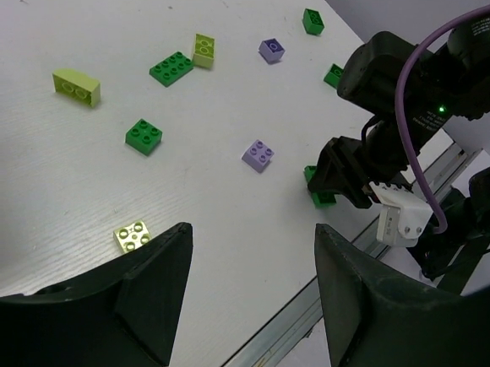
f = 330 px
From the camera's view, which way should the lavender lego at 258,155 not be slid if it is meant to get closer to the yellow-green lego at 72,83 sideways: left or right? Right
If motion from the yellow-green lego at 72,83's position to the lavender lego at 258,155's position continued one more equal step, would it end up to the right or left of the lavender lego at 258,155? Right
